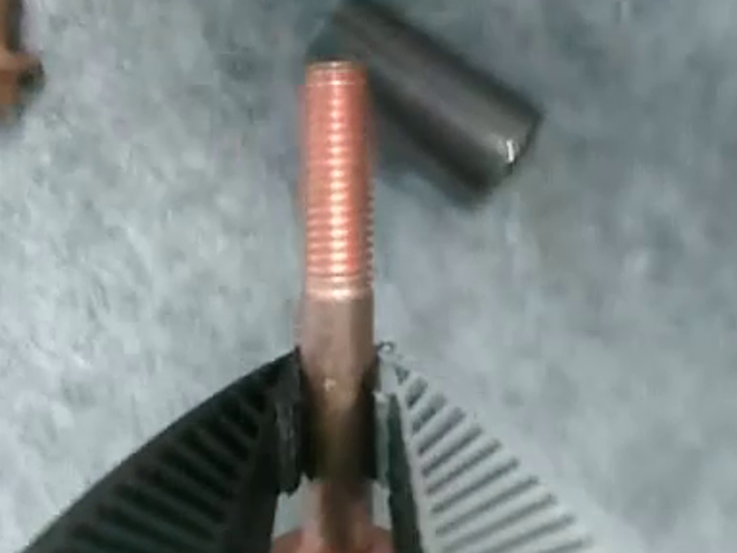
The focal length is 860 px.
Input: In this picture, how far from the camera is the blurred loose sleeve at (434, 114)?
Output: approx. 0.13 metres
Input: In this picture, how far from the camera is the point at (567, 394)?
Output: approx. 0.15 metres
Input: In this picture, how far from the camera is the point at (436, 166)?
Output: approx. 0.14 metres
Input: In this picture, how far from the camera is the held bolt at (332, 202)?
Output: approx. 0.12 metres
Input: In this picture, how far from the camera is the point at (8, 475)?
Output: approx. 0.20 metres
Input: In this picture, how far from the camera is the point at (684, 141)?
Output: approx. 0.13 metres
